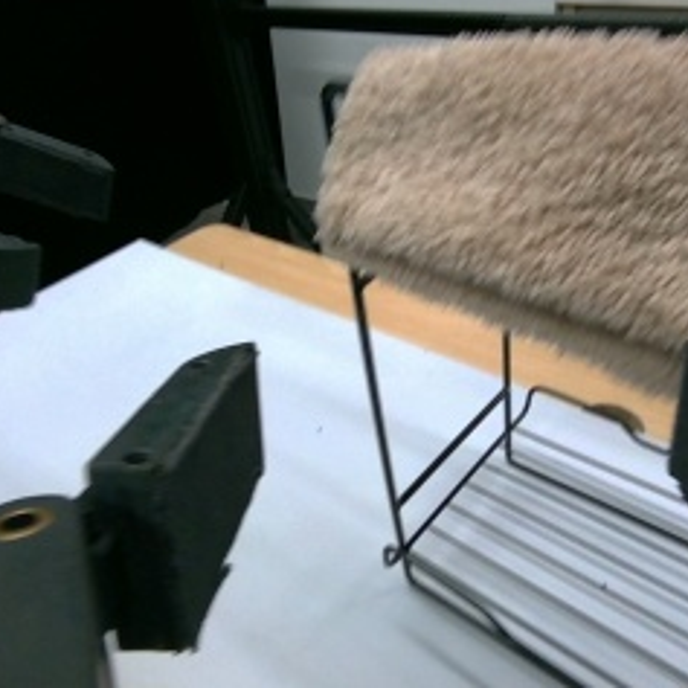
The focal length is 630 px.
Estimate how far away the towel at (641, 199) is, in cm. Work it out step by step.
True size ≈ 7.2 cm
Opposite edges: (641, 33), (641, 381)
Size in the image = 381 − 33 = 348 px
Distance = focal length × true size ÷ size in the image = 630 × 7.2 ÷ 348 = 13.0 cm
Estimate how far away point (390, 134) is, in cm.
16.8
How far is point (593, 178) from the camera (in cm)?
13.3
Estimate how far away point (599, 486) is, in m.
0.39
